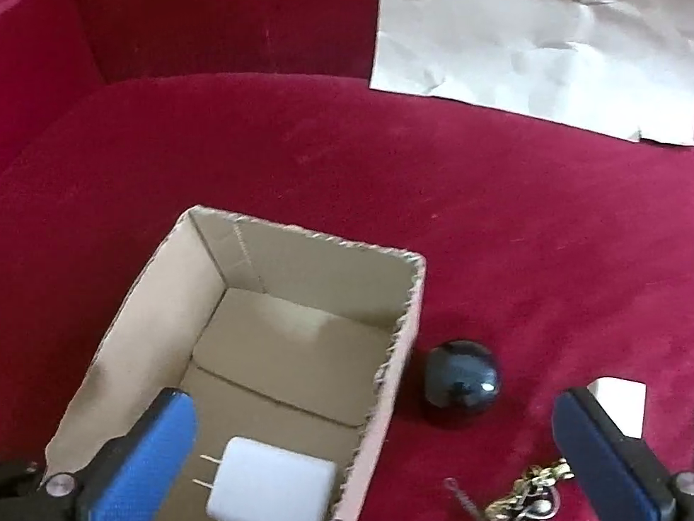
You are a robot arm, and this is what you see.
Panning which way, left or right, would be a mistake if you want the dark ball centred in the shot? Left
If the small white charger at (623, 401) were pushed straight away from the dark ball, which way would it move from the camera's view, right or left? Right
Taking horizontal pixel position as a number rising toward the right, does the small white charger at (623, 401) score higher than the white plug charger at (273, 500)? Yes
